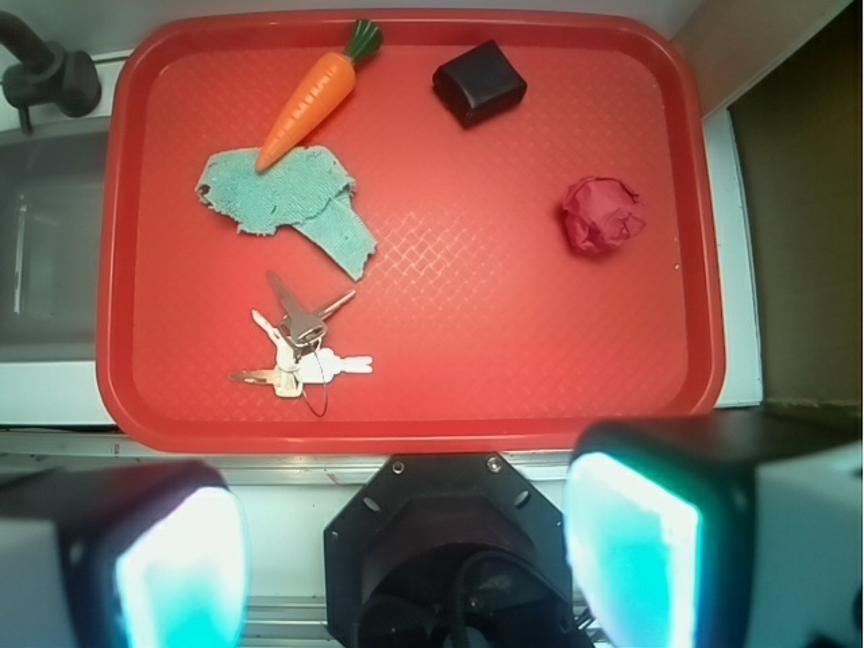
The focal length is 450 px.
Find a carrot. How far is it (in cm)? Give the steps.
Location: (313, 99)
Edge pixels: (261, 150), (379, 31)
Size in pixels = √((379 − 261)² + (150 − 31)²) = 168 px
Actual size ≈ 11.5 cm
Distance = focal length × actual size ÷ size in pixels = 450 × 11.5 ÷ 168 = 30.8 cm
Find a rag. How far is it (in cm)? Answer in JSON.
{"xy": [288, 199], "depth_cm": 29.2}
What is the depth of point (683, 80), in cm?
30.4
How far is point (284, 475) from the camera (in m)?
0.283
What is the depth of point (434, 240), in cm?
29.9
